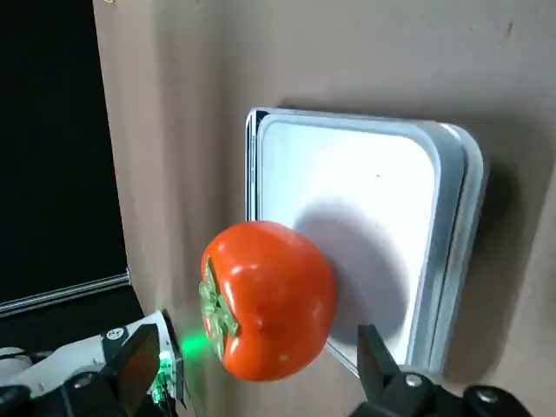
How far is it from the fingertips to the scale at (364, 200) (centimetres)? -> 8
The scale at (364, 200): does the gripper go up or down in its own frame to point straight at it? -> up
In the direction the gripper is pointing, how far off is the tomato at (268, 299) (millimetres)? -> 8
